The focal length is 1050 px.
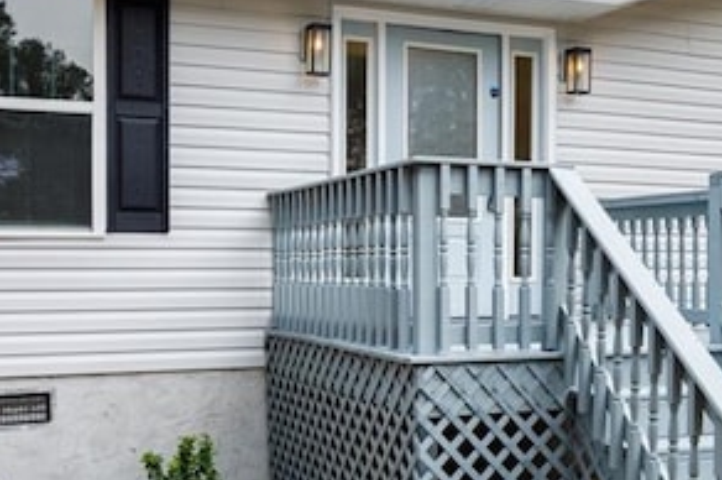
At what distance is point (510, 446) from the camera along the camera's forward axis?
4296 millimetres

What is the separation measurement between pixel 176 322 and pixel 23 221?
3.12ft

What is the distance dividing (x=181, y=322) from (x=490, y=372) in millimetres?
2170

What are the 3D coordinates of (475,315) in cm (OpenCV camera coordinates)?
(48, 31, 430)

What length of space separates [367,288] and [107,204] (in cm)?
174

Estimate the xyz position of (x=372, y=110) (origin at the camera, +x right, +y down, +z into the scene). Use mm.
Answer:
(71, -769, 6204)

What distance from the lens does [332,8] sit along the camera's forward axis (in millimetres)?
6103

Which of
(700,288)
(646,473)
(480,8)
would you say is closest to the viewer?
(646,473)

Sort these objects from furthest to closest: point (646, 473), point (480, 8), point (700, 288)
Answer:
point (480, 8), point (700, 288), point (646, 473)

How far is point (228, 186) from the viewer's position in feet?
19.5

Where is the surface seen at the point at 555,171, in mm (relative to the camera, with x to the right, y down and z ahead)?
(820, -287, 4362)

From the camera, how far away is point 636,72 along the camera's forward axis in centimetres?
681

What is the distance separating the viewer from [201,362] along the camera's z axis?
5871mm

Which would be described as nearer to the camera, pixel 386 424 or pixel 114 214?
pixel 386 424

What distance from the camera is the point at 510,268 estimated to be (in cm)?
646

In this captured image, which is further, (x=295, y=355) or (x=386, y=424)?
(x=295, y=355)

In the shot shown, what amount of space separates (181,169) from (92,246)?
62 cm

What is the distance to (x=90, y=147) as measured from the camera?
564 centimetres

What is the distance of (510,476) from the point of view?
169 inches

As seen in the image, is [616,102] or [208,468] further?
[616,102]

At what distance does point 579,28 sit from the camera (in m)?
6.62

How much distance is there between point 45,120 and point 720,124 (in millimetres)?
4403

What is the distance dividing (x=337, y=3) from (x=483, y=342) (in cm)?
260
